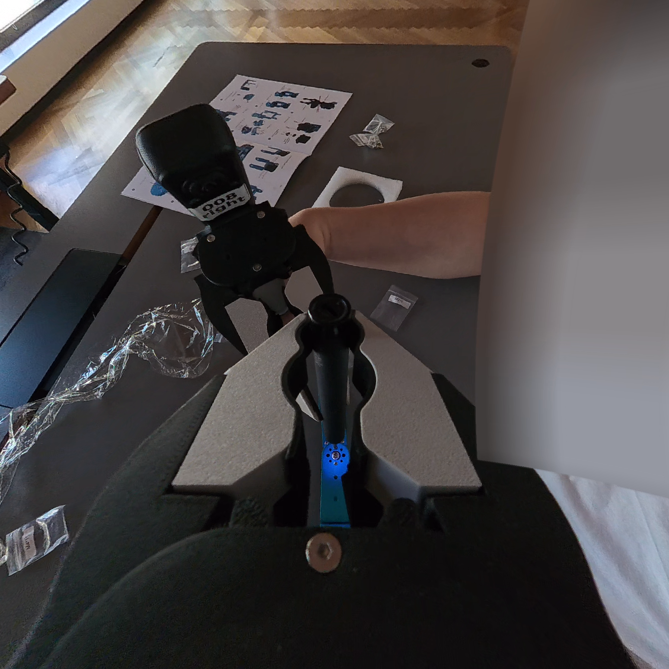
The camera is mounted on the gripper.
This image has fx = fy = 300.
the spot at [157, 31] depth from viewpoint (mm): 3304
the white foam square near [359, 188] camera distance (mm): 515
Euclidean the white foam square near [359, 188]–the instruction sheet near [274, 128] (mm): 243
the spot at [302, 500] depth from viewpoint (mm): 308
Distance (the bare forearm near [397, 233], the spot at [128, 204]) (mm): 499
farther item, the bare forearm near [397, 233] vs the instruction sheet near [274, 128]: instruction sheet
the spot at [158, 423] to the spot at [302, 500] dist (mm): 195
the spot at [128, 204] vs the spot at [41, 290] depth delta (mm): 76
